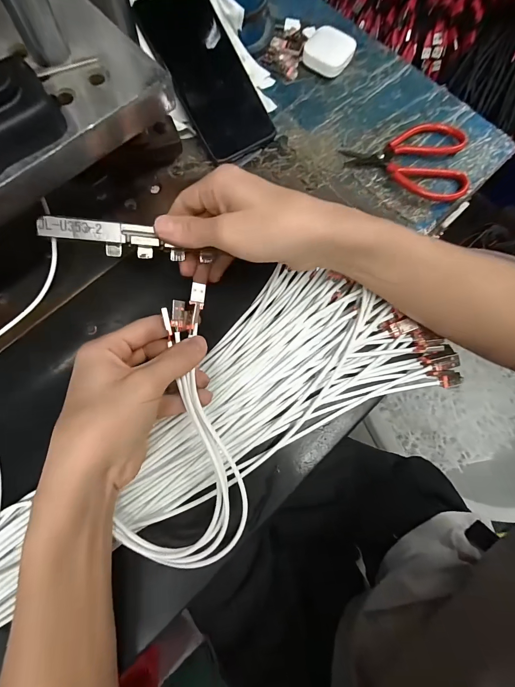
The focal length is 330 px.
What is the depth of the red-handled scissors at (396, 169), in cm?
33.2
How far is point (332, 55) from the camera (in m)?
0.35
